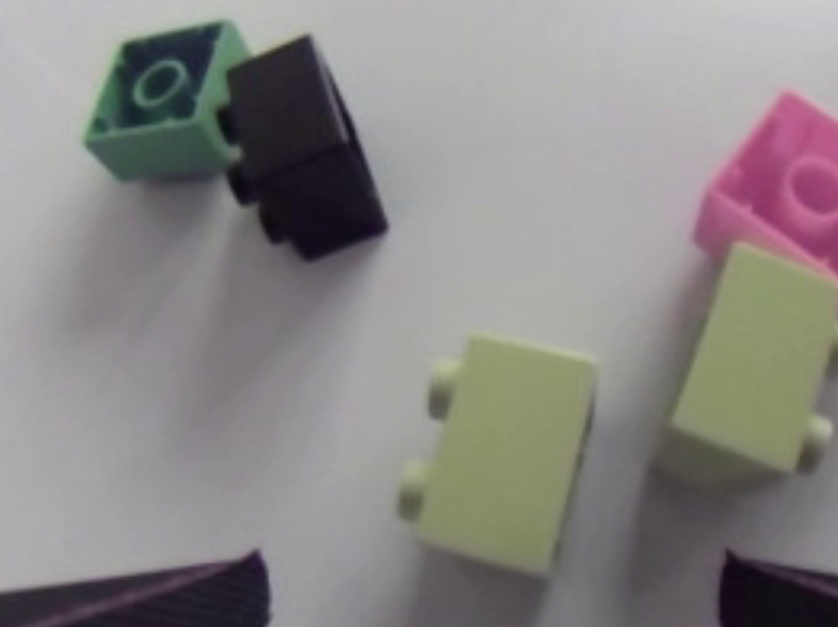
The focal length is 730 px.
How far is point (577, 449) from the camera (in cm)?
9.9
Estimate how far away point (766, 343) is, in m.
0.100
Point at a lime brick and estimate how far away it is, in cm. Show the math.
Position in the image: (506, 443)
Edges: (469, 556), (524, 342)
Apparent span = √((524 − 469)² + (556 − 342)²) = 221 px
Physical span ≈ 3.1 cm
Depth = focal length × physical span / apparent span = 730 × 3.1 / 221 = 10.2 cm
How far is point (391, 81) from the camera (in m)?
0.158
